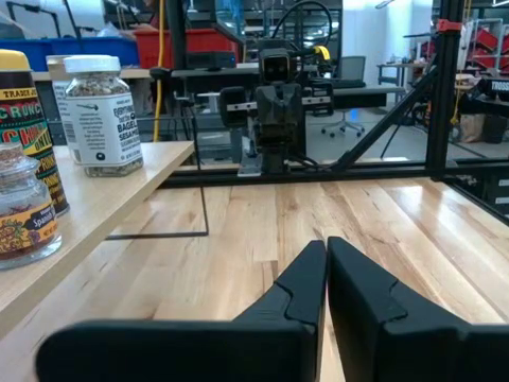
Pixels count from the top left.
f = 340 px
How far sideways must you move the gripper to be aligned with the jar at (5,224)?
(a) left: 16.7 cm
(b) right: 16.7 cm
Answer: a
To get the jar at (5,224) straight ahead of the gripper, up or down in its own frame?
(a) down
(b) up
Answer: a
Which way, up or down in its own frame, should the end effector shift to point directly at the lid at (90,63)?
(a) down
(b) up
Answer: b
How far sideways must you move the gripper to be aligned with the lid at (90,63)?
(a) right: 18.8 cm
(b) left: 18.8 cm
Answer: b
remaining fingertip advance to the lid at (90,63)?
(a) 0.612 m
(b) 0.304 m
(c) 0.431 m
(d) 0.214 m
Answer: d
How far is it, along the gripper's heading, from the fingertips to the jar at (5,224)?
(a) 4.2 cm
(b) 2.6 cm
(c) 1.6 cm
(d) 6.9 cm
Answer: d
